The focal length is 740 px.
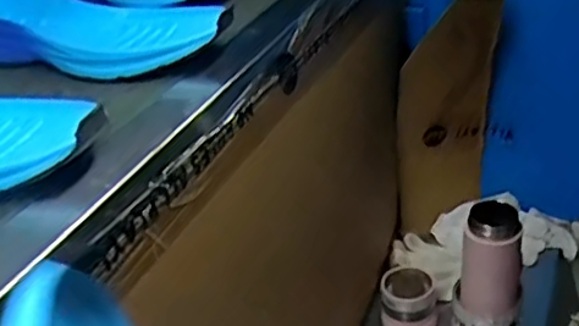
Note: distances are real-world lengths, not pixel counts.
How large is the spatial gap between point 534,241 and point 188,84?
2.020 ft

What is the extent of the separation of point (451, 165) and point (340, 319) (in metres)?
0.27

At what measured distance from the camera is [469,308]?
823mm

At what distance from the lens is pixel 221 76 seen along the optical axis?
574 millimetres

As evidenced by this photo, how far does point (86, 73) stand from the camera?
1.910 feet

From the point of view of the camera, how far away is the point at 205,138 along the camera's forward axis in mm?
518

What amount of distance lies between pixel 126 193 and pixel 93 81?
162 millimetres

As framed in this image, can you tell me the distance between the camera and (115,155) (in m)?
0.47

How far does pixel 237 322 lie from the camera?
78.3cm

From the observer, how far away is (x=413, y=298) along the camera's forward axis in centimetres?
86.5

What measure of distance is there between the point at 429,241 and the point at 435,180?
99 mm

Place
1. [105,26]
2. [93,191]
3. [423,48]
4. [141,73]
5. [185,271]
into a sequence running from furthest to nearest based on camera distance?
[423,48] > [185,271] > [105,26] > [141,73] > [93,191]

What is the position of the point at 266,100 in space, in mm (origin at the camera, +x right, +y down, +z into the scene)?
(-17, -48, 586)

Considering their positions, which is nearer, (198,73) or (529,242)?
(198,73)

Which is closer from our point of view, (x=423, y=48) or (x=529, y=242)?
(x=423, y=48)

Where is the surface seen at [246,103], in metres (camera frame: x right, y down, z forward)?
(-0.032, -0.045, 0.567)

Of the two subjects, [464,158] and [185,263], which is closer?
[185,263]

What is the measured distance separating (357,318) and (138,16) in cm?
44.2

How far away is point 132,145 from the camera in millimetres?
479

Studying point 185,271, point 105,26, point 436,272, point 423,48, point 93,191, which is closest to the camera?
point 93,191

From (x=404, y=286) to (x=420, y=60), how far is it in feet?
0.88

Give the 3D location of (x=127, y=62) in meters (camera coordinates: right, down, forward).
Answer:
(-0.118, -0.074, 0.570)

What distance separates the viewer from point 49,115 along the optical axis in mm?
490
